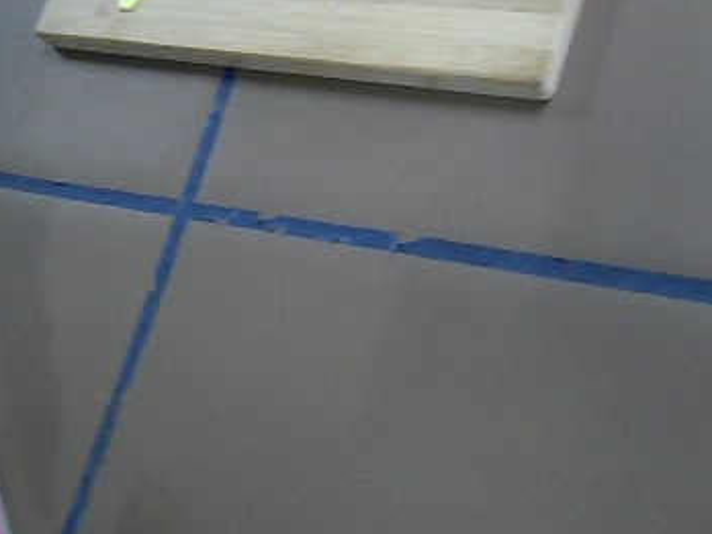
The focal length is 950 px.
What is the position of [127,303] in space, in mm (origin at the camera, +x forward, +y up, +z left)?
(497, -20, 121)

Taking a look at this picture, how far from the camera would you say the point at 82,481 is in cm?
47.0

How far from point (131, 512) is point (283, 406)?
9.2 cm

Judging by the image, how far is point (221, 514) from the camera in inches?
16.99

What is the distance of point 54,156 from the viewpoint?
559 mm

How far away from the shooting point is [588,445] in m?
0.38

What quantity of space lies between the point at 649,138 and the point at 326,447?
195 mm

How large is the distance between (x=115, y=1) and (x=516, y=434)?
35.3 cm

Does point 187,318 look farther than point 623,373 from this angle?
Yes

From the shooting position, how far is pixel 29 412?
0.50m

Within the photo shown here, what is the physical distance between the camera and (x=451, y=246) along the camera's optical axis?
43.2 cm

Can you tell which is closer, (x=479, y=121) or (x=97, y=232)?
(x=479, y=121)

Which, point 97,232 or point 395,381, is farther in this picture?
point 97,232

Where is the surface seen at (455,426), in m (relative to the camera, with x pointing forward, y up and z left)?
(0.401, -0.068, -0.042)

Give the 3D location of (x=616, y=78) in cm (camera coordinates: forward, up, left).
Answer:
(42.7, 8.4, -11.6)

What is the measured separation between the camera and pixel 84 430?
1.574ft

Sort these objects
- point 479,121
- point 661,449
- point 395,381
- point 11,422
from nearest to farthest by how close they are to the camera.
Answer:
point 661,449, point 395,381, point 479,121, point 11,422

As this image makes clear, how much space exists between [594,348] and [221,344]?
17.9cm

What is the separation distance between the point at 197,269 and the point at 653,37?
245 mm

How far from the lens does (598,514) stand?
1.203 feet

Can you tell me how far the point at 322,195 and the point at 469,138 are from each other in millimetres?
78

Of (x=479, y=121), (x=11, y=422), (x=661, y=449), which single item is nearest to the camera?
(x=661, y=449)

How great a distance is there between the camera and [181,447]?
453 millimetres
